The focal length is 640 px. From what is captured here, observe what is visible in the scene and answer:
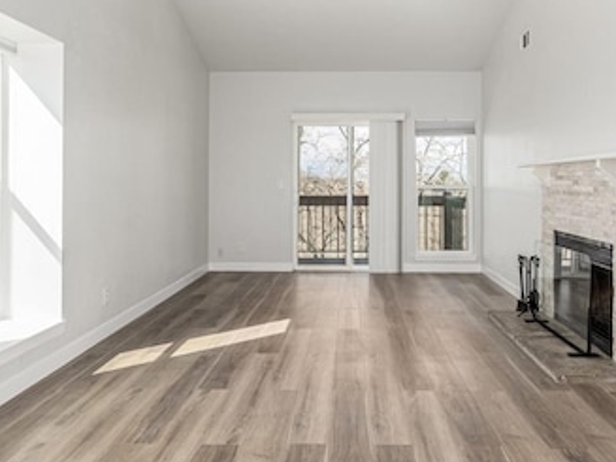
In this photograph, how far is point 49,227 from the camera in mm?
4126

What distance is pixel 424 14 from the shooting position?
22.5 ft

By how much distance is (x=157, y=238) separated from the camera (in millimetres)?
6187

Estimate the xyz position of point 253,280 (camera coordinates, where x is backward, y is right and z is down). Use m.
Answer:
(-7.80, -0.64, 0.57)

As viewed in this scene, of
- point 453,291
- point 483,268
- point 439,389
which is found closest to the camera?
point 439,389

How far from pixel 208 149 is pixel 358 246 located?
243 cm

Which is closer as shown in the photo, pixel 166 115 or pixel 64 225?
pixel 64 225

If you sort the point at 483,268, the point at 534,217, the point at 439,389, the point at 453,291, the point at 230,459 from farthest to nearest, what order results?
the point at 483,268 → the point at 453,291 → the point at 534,217 → the point at 439,389 → the point at 230,459

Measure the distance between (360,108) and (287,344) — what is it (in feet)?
14.7

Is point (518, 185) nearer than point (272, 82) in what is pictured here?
Yes

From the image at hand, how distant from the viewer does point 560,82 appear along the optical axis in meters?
5.11

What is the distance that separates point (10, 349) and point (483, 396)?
2.55 m

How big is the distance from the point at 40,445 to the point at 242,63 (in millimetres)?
6066

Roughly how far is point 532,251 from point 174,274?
11.9 ft

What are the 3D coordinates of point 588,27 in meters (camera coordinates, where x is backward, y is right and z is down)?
(-4.47, 2.04, -1.48)

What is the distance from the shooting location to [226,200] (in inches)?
338

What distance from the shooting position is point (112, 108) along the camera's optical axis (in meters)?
4.93

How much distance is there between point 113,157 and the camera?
5003mm

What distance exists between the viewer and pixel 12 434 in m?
3.12

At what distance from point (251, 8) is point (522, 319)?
427cm

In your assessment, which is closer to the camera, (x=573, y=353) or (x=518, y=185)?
(x=573, y=353)

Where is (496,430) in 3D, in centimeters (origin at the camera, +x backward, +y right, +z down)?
(-305, 89, 93)

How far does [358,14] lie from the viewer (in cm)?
692
